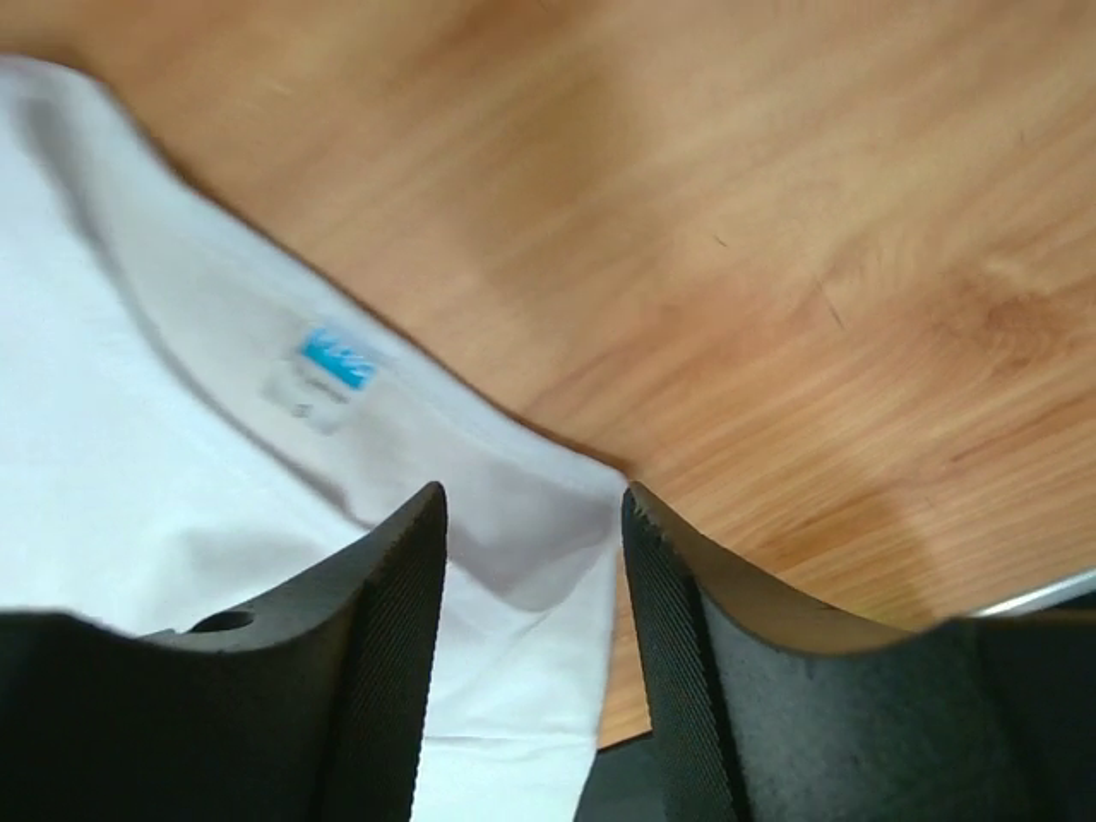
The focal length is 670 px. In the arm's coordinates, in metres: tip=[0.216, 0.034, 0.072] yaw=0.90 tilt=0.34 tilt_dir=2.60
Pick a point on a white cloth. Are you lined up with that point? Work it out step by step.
White cloth: pixel (211, 420)
Where the gripper would land: (546, 375)
Offset right in the picture ≈ -0.106 m
Offset up in the picture ≈ -0.016 m
Picture right, in the arm's axes = (cos(yaw), sin(yaw)) = (cos(0.90), sin(0.90)) = (0.622, 0.783)
Picture up, in the arm's axes = (-sin(yaw), cos(yaw)) = (-0.783, 0.622)
Move = offset right · picture right + offset up · picture up = -0.106 · (0.622, 0.783) + (-0.016) · (-0.783, 0.622) = (-0.053, -0.093) m
Goal = tip + move = (0.216, 0.034) + (-0.053, -0.093) = (0.163, -0.059) m
Distance to move = √((-0.053)² + (-0.093)²) = 0.107 m
Lined up (within 0.02 m)? 0.107 ≥ 0.02, so no
